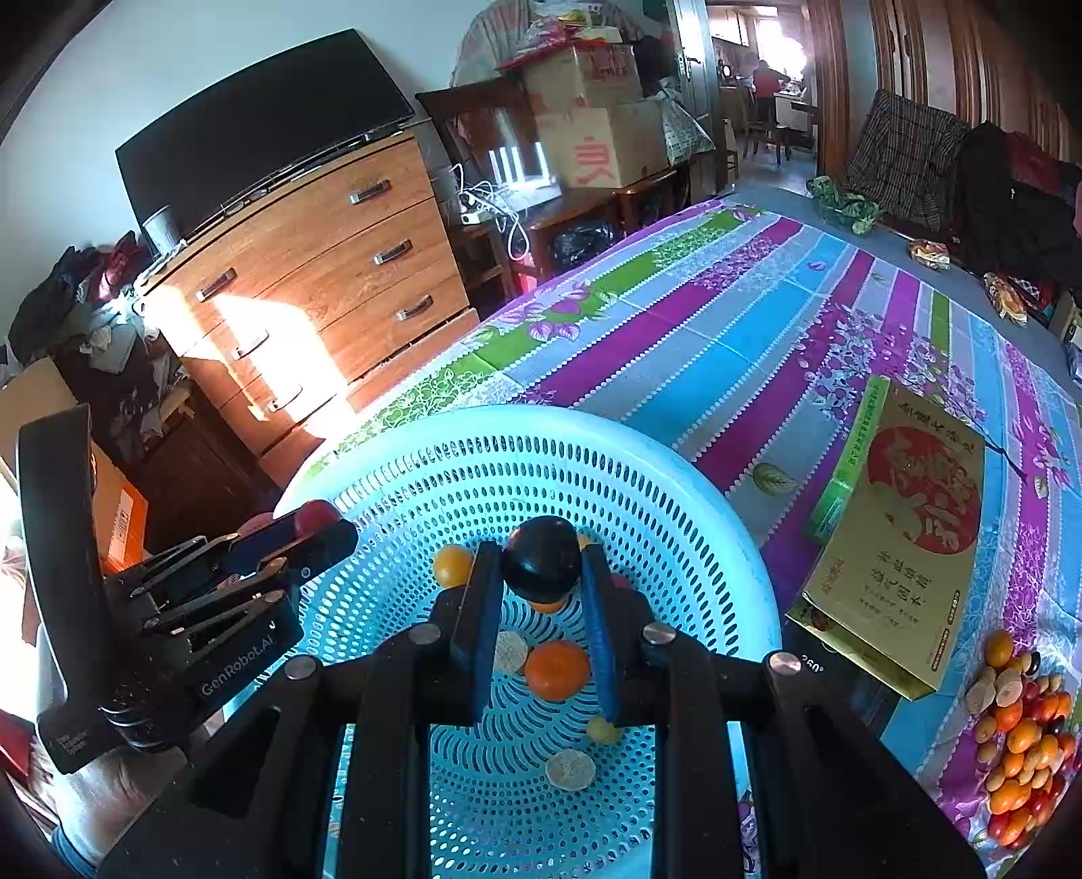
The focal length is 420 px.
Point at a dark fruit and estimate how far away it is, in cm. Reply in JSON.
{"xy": [542, 560], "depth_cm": 11.0}
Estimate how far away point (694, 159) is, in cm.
147.5
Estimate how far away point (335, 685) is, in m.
0.062
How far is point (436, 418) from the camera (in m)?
0.319
